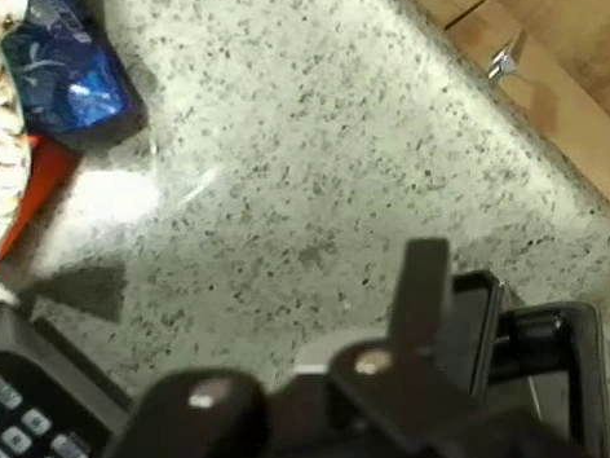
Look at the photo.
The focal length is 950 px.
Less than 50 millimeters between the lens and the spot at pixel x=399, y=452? no
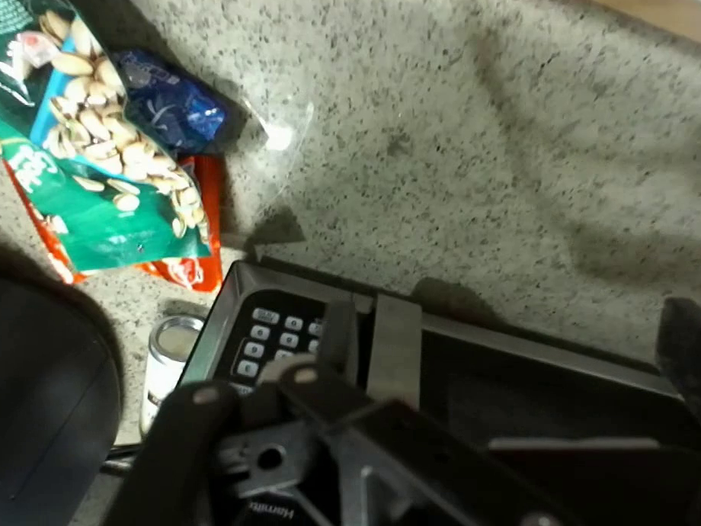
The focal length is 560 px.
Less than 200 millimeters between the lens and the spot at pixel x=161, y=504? yes
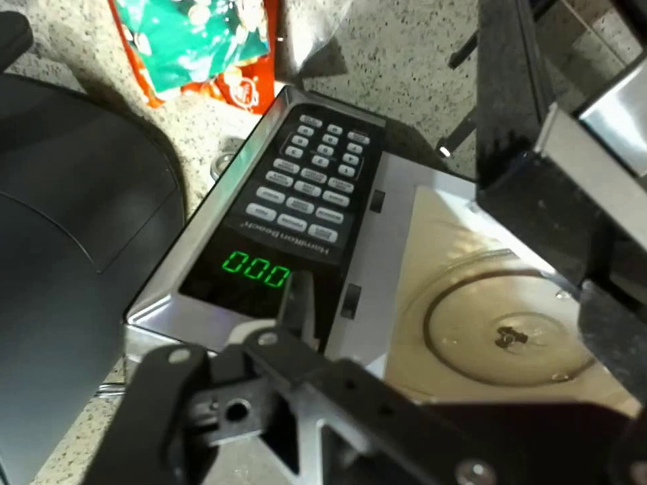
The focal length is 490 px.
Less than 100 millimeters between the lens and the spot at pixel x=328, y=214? no
